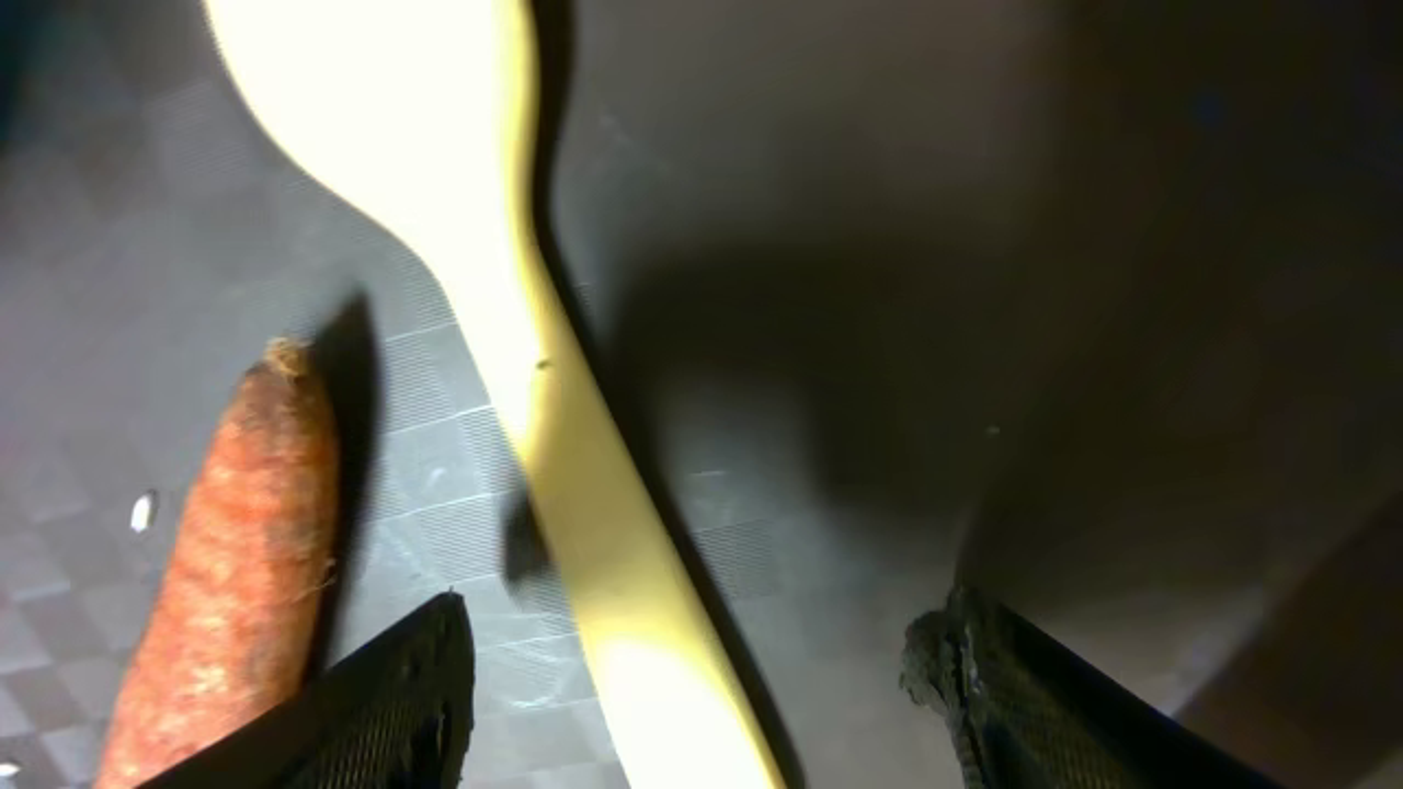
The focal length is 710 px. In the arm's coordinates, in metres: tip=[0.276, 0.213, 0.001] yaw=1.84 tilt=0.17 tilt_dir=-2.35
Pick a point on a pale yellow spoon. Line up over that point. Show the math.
Pale yellow spoon: pixel (386, 86)
Spot straight below the gripper: (696, 635)
Gap right in the picture ≈ -0.037 m
Gap up in the picture ≈ 0.072 m
Picture right, in the arm's axes = (cos(yaw), sin(yaw)) = (cos(1.84), sin(1.84)) = (-0.266, 0.964)
Picture up, in the arm's axes = (-sin(yaw), cos(yaw)) = (-0.964, -0.266)
Move = gap right · picture right + gap up · picture up = -0.037 · (-0.266, 0.964) + 0.072 · (-0.964, -0.266) = (-0.060, -0.055) m
Target = tip + move = (0.276, 0.213) + (-0.060, -0.055) = (0.216, 0.158) m
Length of the move = √((-0.060)² + (-0.055)²) = 0.081 m
Already lined up (within 0.02 m)? 0.081 ≥ 0.02, so no
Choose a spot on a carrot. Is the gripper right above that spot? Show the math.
Carrot: pixel (226, 643)
Spot straight below the gripper: (696, 635)
Gap right in the picture ≈ -0.062 m
Gap up in the picture ≈ 0.001 m
Picture right, in the arm's axes = (cos(yaw), sin(yaw)) = (cos(1.84), sin(1.84)) = (-0.266, 0.964)
Picture up, in the arm's axes = (-sin(yaw), cos(yaw)) = (-0.964, -0.266)
Move = gap right · picture right + gap up · picture up = -0.062 · (-0.266, 0.964) + 0.001 · (-0.964, -0.266) = (0.016, -0.060) m
Target = tip + move = (0.276, 0.213) + (0.016, -0.060) = (0.292, 0.153) m
Length of the move = √(0.016² + (-0.060)²) = 0.062 m
Lined up (within 0.02 m)? 0.062 ≥ 0.02, so no
